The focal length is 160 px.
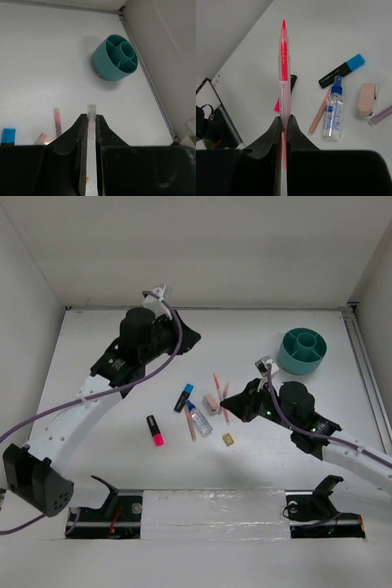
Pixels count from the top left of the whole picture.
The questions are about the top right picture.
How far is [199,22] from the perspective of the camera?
588mm

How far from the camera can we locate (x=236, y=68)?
61.3cm

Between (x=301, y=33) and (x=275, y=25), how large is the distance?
0.485 feet

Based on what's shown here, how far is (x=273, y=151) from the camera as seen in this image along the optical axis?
72 mm

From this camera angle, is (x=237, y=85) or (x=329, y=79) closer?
(x=329, y=79)

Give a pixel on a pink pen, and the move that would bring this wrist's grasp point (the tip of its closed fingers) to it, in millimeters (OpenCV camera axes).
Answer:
[284, 69], offset (-1, -43, -19)

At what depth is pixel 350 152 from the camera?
3.3 cm

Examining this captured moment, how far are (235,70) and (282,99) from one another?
1.743 ft

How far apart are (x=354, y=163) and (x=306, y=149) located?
4.5cm

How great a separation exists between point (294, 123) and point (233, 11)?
668 millimetres

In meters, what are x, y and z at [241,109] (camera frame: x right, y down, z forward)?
(-0.166, 0.035, 0.504)

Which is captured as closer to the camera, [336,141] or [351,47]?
[336,141]

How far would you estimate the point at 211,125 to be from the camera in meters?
0.456

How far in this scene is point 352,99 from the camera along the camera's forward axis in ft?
1.066

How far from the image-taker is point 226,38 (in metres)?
0.667

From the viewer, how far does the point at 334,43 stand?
1.325ft

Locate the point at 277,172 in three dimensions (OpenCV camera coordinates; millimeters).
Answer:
(-7, 33, 70)

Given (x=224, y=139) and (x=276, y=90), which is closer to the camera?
(x=276, y=90)
